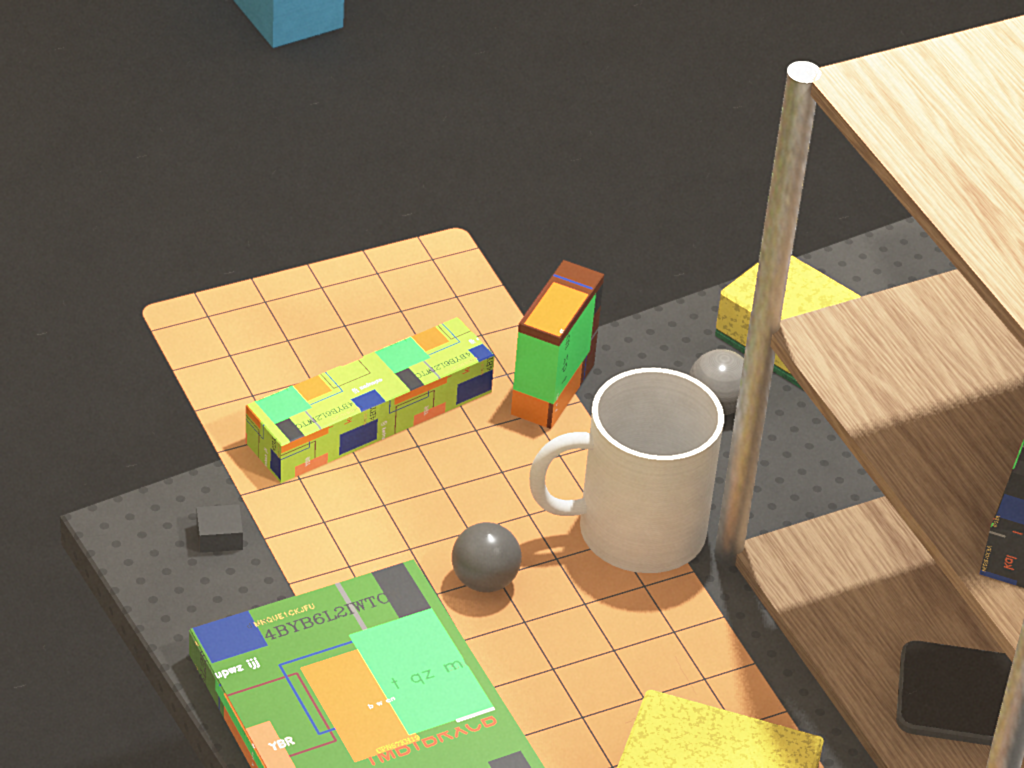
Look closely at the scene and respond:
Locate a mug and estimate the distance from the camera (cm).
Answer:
(639,489), 192.5 cm

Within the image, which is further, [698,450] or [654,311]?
[654,311]

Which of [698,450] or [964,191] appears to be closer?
[964,191]

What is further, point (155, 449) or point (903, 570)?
point (155, 449)

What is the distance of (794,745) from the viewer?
72.64 inches

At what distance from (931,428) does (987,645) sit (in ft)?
0.642

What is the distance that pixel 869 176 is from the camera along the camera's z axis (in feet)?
10.934

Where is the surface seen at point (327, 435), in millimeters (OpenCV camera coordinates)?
(-116, 32, 2007)

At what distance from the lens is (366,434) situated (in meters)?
2.030

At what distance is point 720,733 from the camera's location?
184.8 cm

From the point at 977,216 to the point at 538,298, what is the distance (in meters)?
0.442

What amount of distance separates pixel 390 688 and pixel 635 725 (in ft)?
0.474

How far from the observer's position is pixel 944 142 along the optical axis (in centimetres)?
169.2

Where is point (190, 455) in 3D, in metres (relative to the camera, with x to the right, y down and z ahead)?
(-0.299, 0.067, 2.973)

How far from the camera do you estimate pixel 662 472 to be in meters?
1.913

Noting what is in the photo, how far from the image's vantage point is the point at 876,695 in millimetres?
1900

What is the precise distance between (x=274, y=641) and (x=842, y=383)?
367 mm

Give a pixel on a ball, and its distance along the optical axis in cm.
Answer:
[486,557], 192.4 cm

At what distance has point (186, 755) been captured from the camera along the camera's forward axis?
2712 mm
